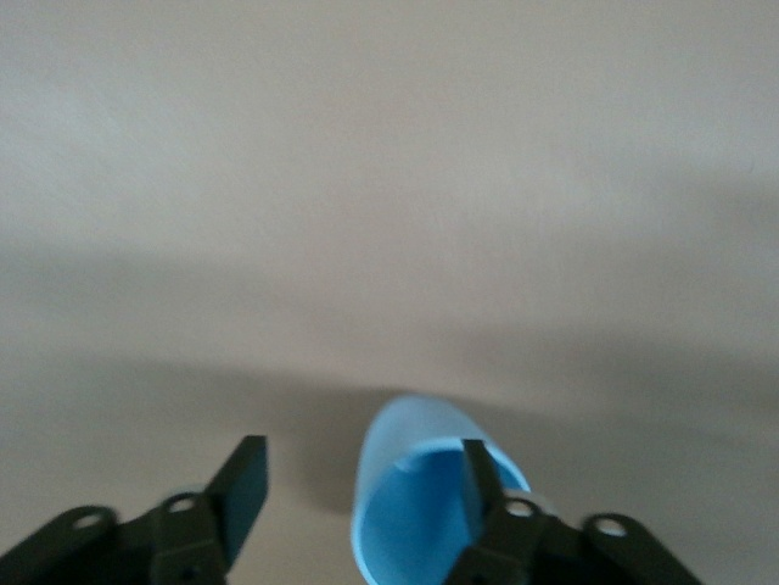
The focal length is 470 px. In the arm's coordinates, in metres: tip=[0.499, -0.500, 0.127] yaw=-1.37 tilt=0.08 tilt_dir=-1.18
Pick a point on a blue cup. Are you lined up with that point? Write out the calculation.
Blue cup: at (409, 527)
Going straight down, the gripper lands at: (359, 386)
Gap right in the picture ≈ 0.023 m
Gap up in the picture ≈ -0.059 m
Picture right, in the arm's axes = (cos(yaw), sin(yaw)) = (cos(-1.37), sin(-1.37)) = (0.199, -0.980)
Picture up, in the arm's axes = (-sin(yaw), cos(yaw)) = (0.980, 0.199)
Move = gap right × picture right + gap up × picture up = 0.023 × (0.199, -0.980) + (-0.059) × (0.980, 0.199) = (-0.053, -0.034) m
Goal = tip + move = (0.499, -0.500) + (-0.053, -0.034) = (0.446, -0.534) m
Distance to move = √((-0.053)² + (-0.034)²) = 0.063 m
Lined up (within 0.02 m)? 0.063 ≥ 0.02, so no
